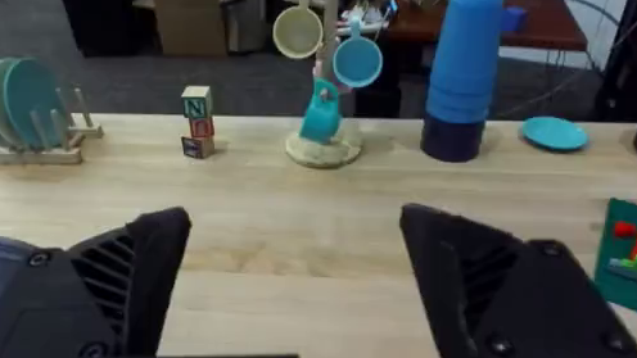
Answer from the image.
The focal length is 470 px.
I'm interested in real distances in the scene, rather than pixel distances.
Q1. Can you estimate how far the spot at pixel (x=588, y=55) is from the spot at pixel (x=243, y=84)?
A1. Around 197.2 cm, point to point.

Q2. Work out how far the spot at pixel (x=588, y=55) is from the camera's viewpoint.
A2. 270.0 cm from the camera.

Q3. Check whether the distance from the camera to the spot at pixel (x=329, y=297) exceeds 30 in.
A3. No

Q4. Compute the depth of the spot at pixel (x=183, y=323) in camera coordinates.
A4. Its depth is about 39.1 cm.

